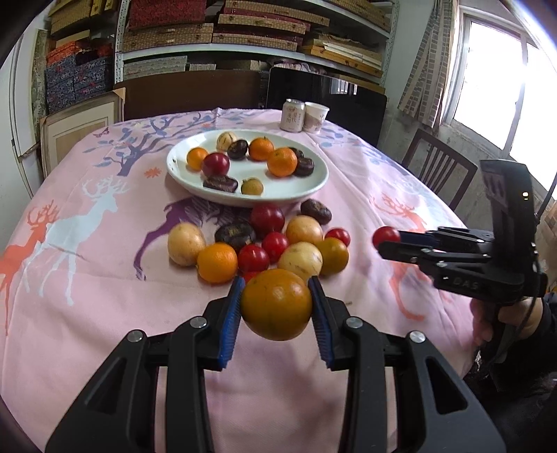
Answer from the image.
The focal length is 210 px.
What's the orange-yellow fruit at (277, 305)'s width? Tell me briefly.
Something like 3.6 centimetres.
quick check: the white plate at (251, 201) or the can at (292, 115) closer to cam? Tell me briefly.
Should be the white plate.
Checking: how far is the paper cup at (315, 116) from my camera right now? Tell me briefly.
That's 54.4 centimetres.
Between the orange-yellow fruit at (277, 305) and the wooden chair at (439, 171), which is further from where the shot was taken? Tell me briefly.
My answer is the wooden chair.
